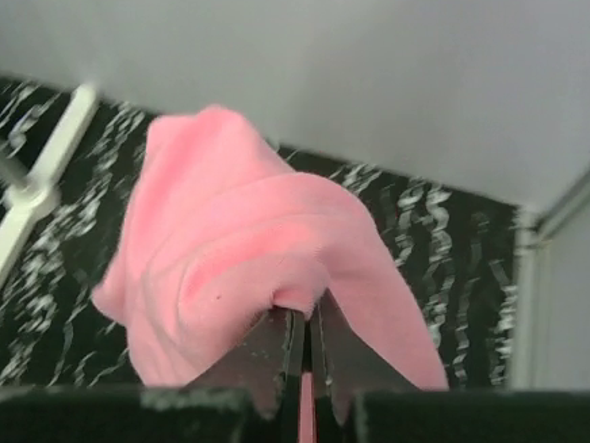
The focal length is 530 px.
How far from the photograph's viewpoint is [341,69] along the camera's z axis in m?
0.623

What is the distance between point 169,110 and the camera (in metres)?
0.791

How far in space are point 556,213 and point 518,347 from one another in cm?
19.6

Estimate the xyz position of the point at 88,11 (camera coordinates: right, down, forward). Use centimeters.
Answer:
(-25.1, -25.5, 65.1)

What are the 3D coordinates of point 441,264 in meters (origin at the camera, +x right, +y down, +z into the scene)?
(0.198, 0.058, 0.707)

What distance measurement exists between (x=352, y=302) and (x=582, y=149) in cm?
59.9

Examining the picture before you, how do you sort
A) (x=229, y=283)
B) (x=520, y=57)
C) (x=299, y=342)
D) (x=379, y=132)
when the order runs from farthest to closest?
1. (x=379, y=132)
2. (x=520, y=57)
3. (x=229, y=283)
4. (x=299, y=342)

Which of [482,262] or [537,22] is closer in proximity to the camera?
[537,22]

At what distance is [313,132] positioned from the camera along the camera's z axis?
2.441 feet

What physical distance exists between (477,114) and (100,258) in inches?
19.79

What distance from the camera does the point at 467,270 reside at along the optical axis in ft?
2.311

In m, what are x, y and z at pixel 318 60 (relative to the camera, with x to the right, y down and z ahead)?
(0.028, -0.188, 0.620)

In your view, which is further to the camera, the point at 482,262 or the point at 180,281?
the point at 482,262

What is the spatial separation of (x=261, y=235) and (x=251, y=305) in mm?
19

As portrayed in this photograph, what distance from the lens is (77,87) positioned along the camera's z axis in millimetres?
802

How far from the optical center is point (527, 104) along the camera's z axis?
58.9 cm

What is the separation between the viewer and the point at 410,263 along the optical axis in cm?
70.6

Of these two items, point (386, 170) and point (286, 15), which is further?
point (386, 170)

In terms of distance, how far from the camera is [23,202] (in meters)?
0.696

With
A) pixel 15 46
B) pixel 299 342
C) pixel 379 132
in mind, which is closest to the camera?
pixel 299 342

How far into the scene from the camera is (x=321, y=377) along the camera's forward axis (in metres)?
0.081

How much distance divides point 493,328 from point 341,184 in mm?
280

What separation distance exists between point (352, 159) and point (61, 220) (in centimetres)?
40.9
